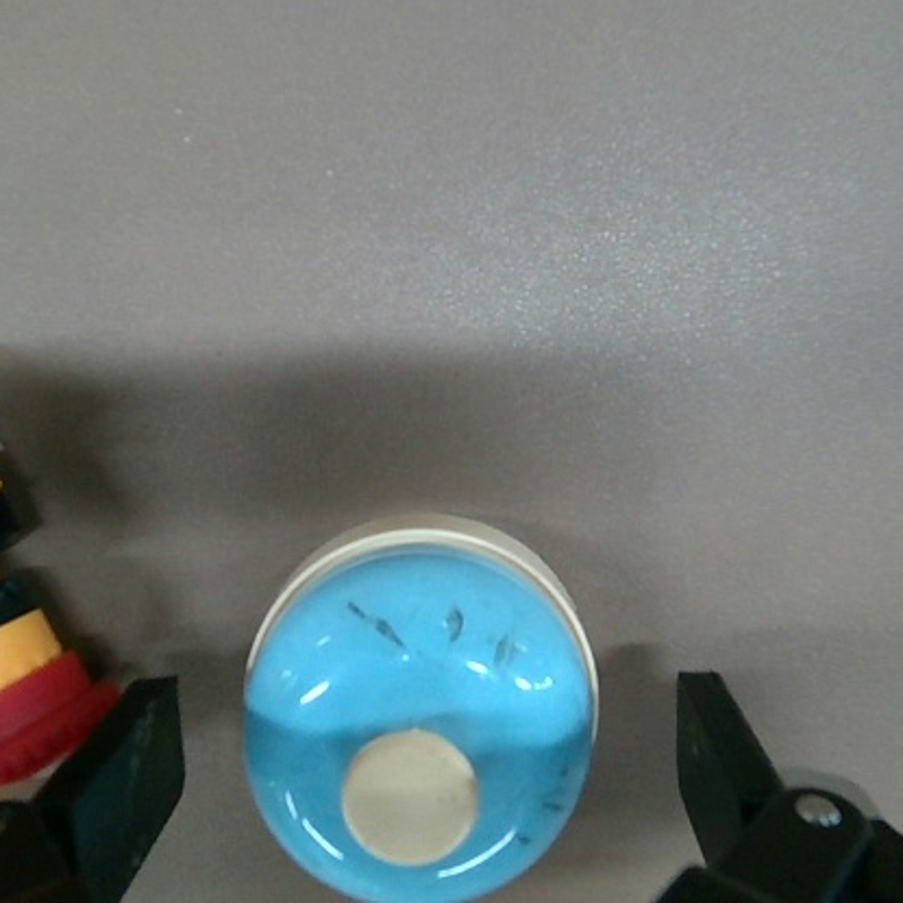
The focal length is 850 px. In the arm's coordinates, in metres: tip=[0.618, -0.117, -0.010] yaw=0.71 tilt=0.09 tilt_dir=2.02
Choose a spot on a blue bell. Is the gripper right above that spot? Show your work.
Blue bell: pixel (423, 708)
Going straight down, the gripper lands at: (427, 690)
Gap right in the image ≈ 0.001 m
Gap up in the image ≈ 0.014 m (measured in the arm's xy plane; from this camera angle, the point appears below the landing spot)
Image right, in the arm's axes = (cos(yaw), sin(yaw)) = (cos(0.71), sin(0.71)) = (0.758, 0.652)
Image up, in the arm's axes = (-sin(yaw), cos(yaw)) = (-0.652, 0.758)
Move = gap right × image right + gap up × image up = 0.001 × (0.758, 0.652) + 0.014 × (-0.652, 0.758) = (-0.008, 0.011) m
New position = tip + move = (0.618, -0.117) + (-0.008, 0.011) = (0.610, -0.106) m
Distance to move = √((-0.008)² + 0.011²) = 0.014 m
Lined up (within 0.02 m)? 0.014 < 0.02, so yes
